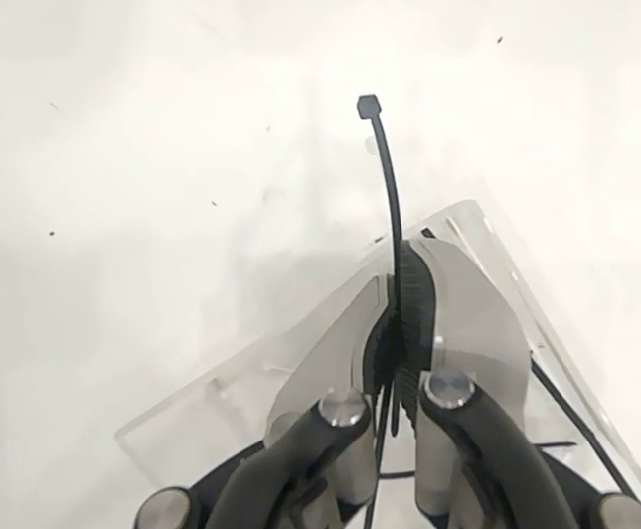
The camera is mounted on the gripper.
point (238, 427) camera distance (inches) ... 5.8
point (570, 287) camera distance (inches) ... 5.2
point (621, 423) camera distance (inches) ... 5.3
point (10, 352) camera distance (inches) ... 6.0
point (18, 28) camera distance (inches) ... 5.4
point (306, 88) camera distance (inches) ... 5.2
